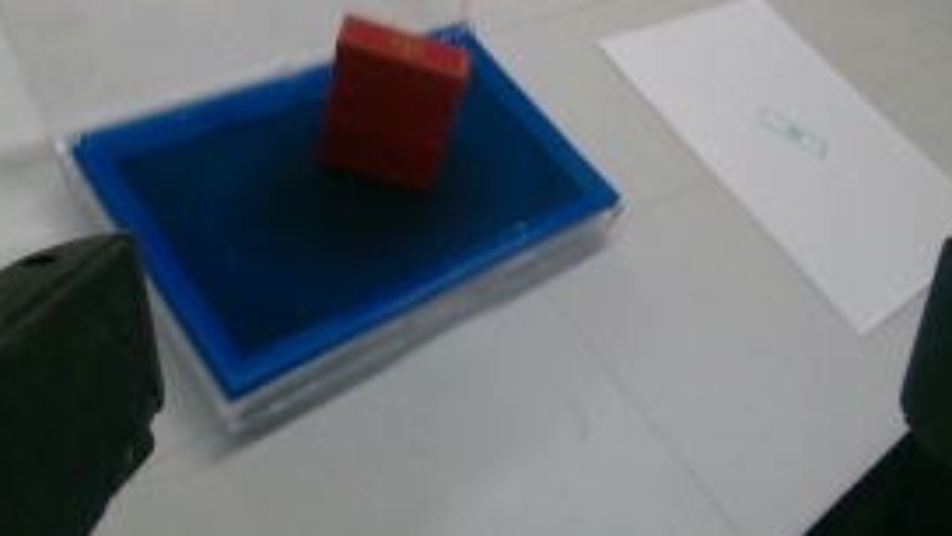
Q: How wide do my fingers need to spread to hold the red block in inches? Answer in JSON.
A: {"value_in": 1.2}
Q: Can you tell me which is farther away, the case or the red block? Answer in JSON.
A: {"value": "case"}
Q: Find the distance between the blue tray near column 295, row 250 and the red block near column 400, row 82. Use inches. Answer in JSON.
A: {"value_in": 2.0}
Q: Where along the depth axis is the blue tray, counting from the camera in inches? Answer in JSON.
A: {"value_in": 7.7}
